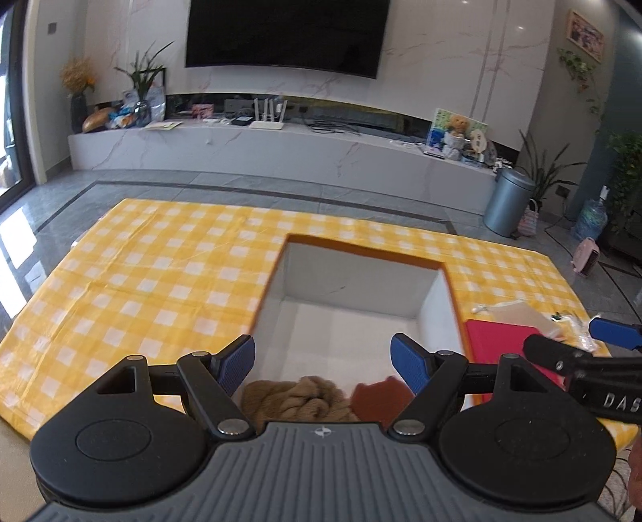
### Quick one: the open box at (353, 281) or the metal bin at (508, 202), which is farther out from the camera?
That's the metal bin.

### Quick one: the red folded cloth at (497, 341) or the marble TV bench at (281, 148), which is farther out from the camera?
That's the marble TV bench.

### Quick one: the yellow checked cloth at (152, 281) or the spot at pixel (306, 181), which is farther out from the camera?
That's the spot at pixel (306, 181).

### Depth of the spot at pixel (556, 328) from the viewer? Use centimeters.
I'd estimate 37.3 cm.

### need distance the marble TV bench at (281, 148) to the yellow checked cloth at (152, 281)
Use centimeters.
Around 140.0 cm.

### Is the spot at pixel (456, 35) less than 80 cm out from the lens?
nope

